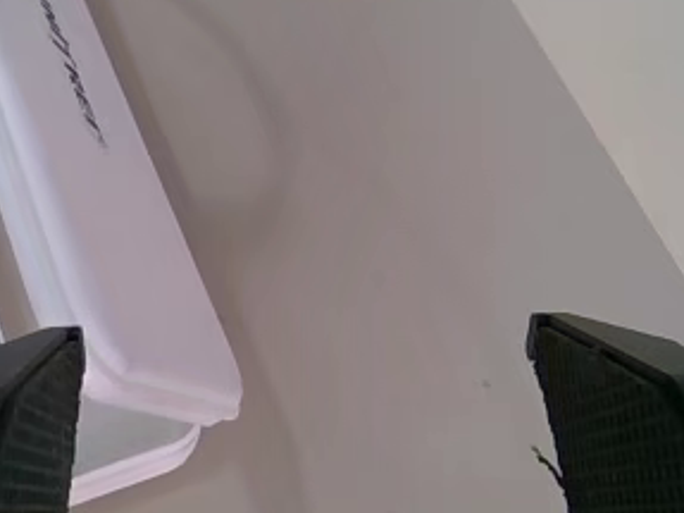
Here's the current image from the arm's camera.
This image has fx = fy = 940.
Euclidean pixel (275, 468)–pixel (141, 478) (centimeters): 4
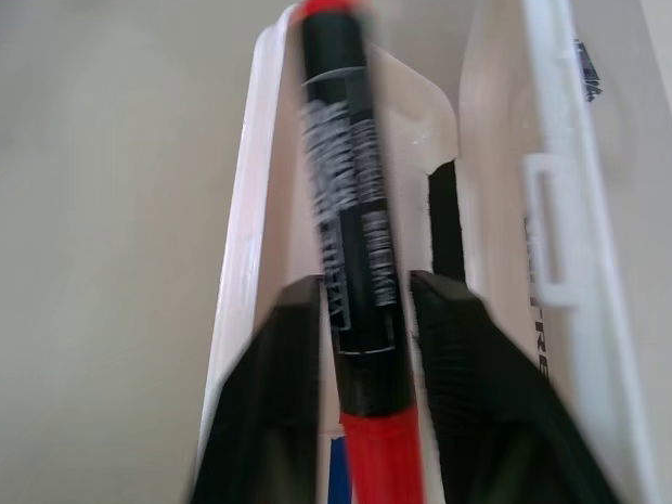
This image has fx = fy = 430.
Euclidean pixel (453, 177)–the red marker at (352, 250) (centimeters): 15
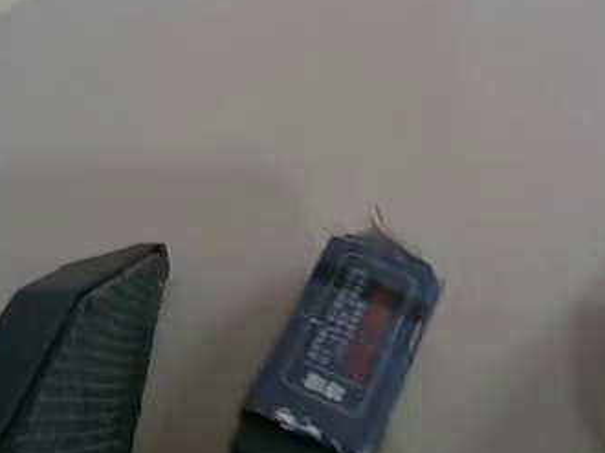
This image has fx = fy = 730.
Euclidean pixel (90, 395)–the small dark blue block at (330, 373) (centimeters): 3
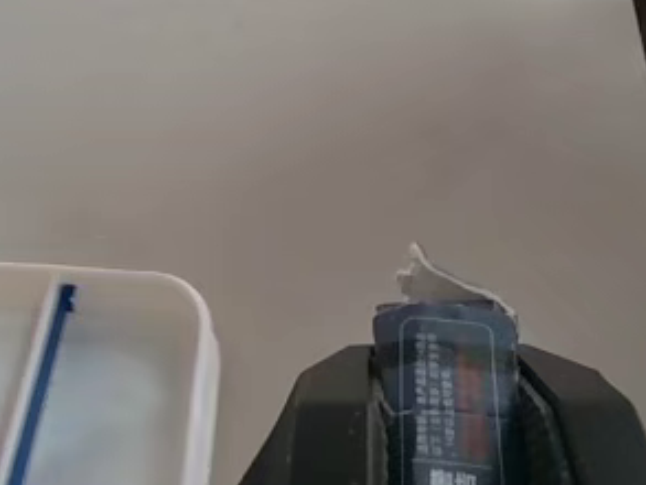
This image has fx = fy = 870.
Euclidean pixel (294, 104)–pixel (276, 173) (centimeters): 3
